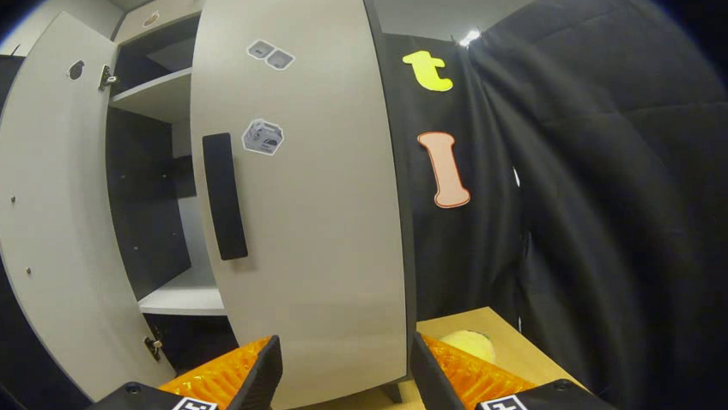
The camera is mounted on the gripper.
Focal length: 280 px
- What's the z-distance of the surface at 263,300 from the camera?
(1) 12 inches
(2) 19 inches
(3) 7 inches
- (1)
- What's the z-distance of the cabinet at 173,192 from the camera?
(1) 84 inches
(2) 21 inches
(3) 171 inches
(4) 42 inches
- (2)
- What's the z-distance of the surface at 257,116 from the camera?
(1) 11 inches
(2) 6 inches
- (1)
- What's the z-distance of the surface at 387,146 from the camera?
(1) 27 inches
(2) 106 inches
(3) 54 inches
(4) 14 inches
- (4)
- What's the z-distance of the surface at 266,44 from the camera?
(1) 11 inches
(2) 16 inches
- (1)
